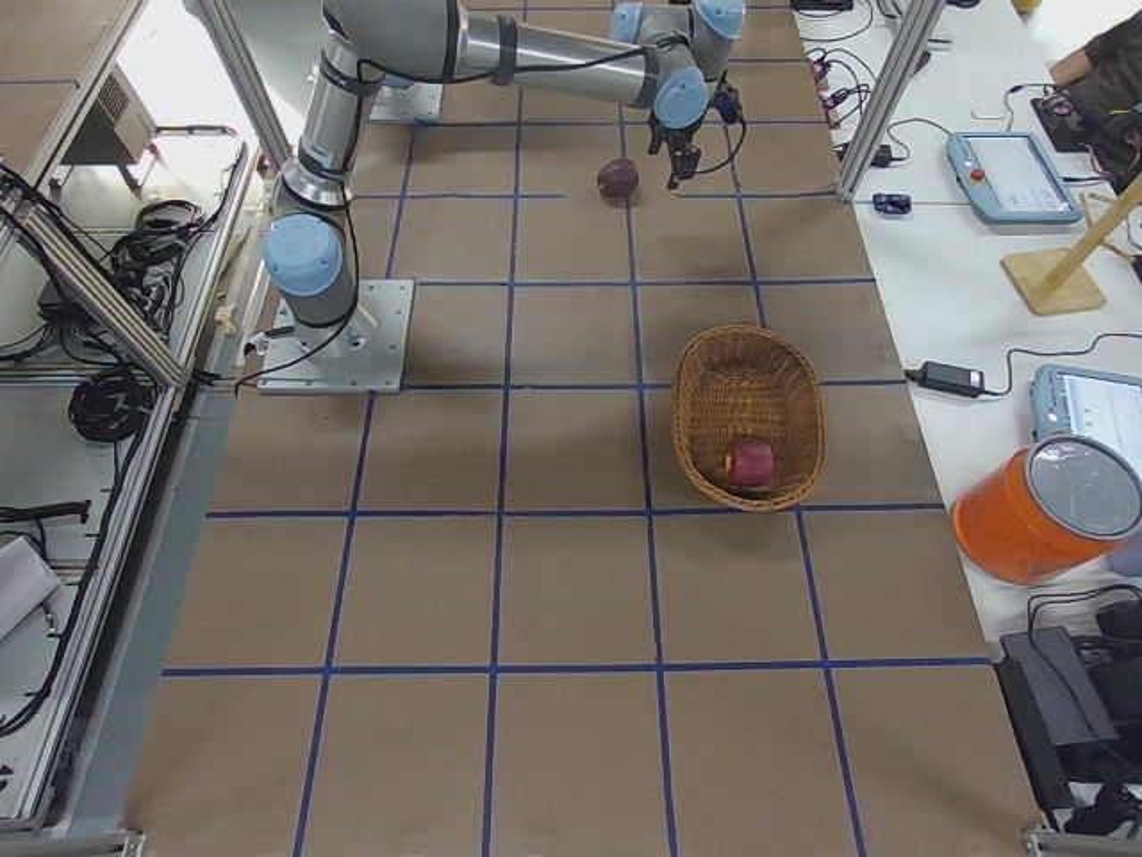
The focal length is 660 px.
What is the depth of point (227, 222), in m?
2.297
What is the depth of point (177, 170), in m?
2.426
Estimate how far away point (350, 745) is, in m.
0.898
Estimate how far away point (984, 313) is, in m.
1.352
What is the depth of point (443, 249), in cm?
134.6
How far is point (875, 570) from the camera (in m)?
1.009
